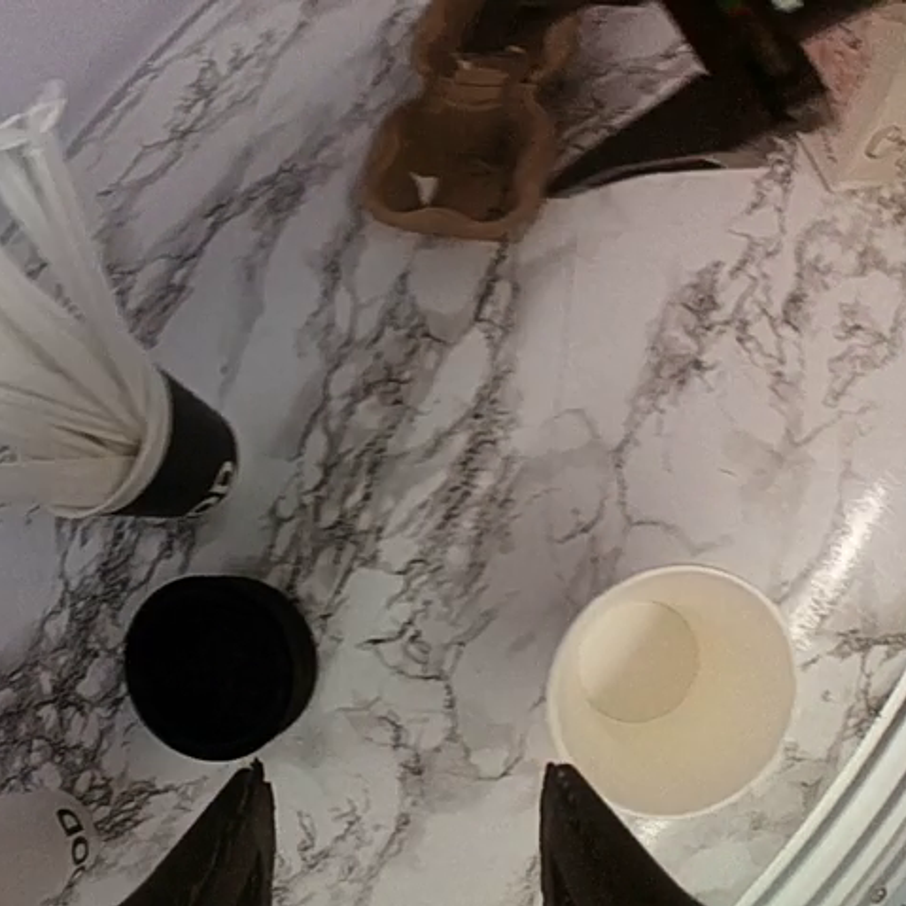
1. Hauling the black lid at pixel (222, 651) over to the brown cup carrier at pixel (460, 159), which side of the black lid at pixel (222, 651) is the leading side, left or right? Return JSON.
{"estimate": "right"}
2. In the camera's view, which way, right or left, should the black lid at pixel (222, 651) be pushed to move it away from the gripper? Return JSON.
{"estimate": "left"}
